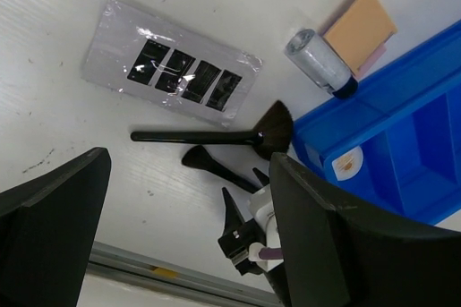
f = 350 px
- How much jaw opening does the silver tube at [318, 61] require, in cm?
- 3.7cm.
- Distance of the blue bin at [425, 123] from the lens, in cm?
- 45.2cm.
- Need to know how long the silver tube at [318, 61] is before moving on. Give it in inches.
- 3.3in.
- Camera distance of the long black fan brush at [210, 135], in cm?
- 38.7cm.
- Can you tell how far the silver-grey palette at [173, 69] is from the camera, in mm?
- 351mm.
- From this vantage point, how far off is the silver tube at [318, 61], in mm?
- 361mm.
